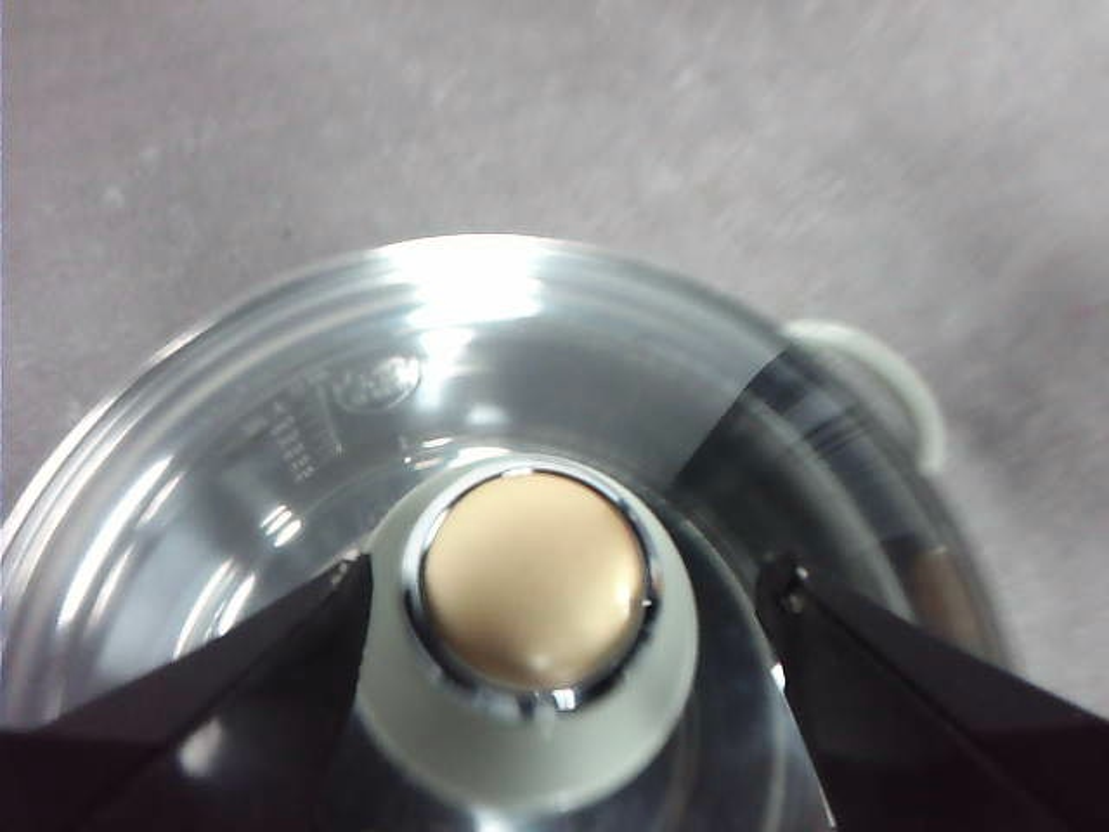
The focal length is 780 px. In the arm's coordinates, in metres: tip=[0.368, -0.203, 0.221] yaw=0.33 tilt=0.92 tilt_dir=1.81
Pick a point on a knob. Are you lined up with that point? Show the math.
Knob: at (534, 598)
Spot straight below the gripper: (563, 589)
Error right in the image: about -0.005 m
Error up in the image: about -0.002 m
Image right, in the arm's axes = (cos(yaw), sin(yaw)) = (cos(0.33), sin(0.33)) = (0.946, 0.324)
Image up, in the arm's axes = (-sin(yaw), cos(yaw)) = (-0.324, 0.946)
Move = error right * image right + error up * image up = -0.005 * (0.946, 0.324) + (-0.002) * (-0.324, 0.946) = (-0.004, -0.004) m
Goal = tip + move = (0.368, -0.203) + (-0.004, -0.004) = (0.364, -0.207) m
Length of the move = sqrt((-0.004)^2 + (-0.004)^2) = 0.006 m
Lined up (within 0.02 m)? 0.006 < 0.02, so yes
